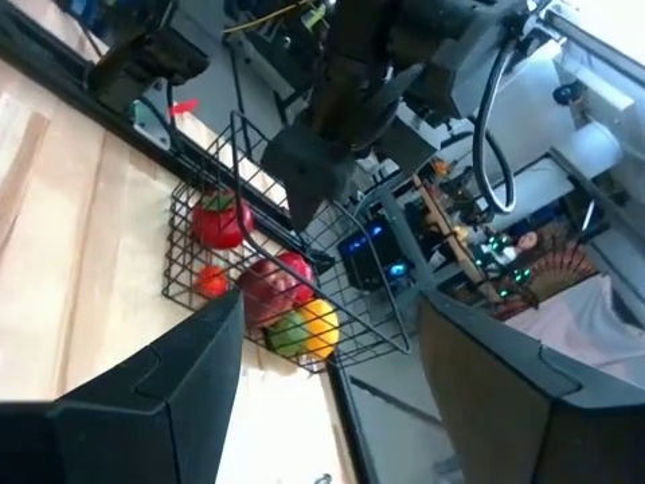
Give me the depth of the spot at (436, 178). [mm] 4100
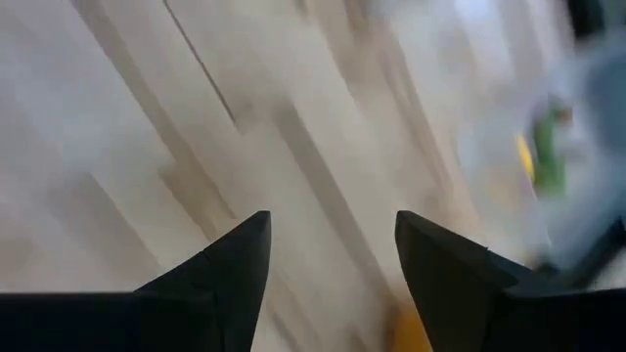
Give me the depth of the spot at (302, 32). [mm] 225
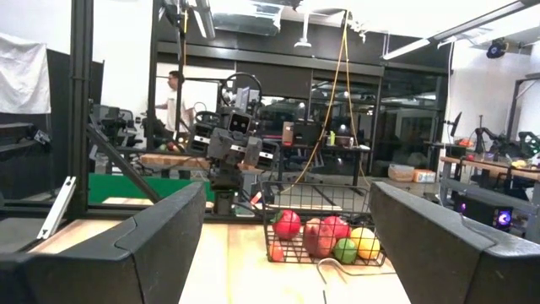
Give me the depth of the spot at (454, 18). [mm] 3246
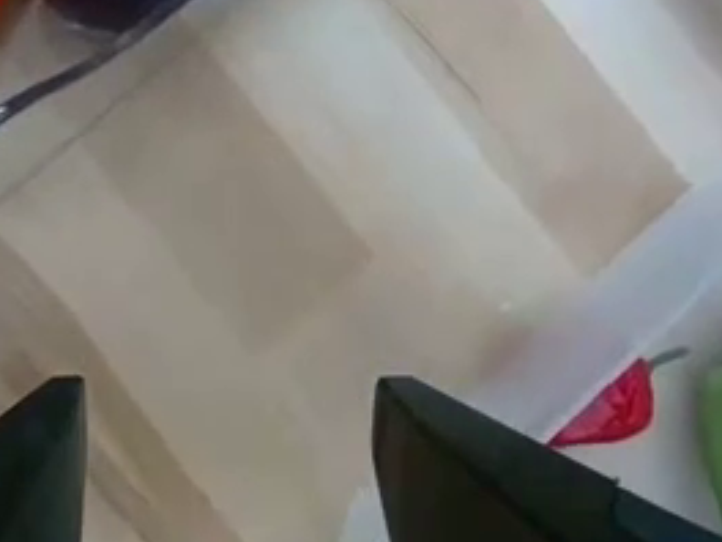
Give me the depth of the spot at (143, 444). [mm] 222
